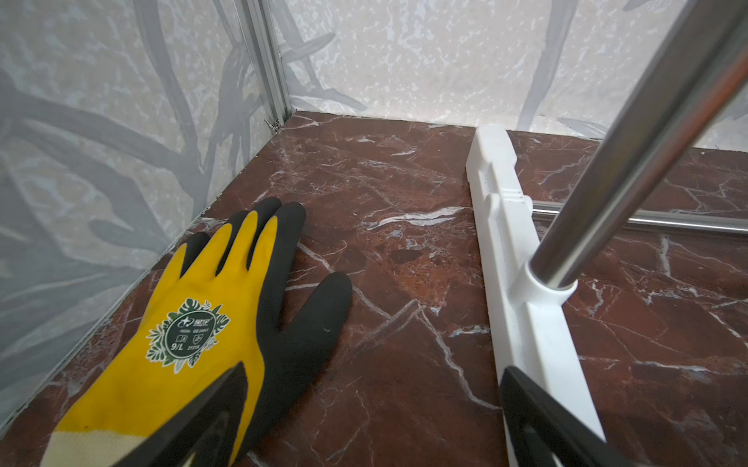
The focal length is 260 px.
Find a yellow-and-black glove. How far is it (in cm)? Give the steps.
Location: (209, 329)
Opposite edges: (143, 316), (285, 412)
Size in the image = sqrt((285 - 143)**2 + (412 - 316)**2) = 171 px
Physical size ~ 10.5 cm
Depth = focal length * physical size / size in the image = 260 * 10.5 / 171 = 16.0 cm
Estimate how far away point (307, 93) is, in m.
0.43
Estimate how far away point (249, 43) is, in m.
0.37
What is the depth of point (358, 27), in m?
0.36
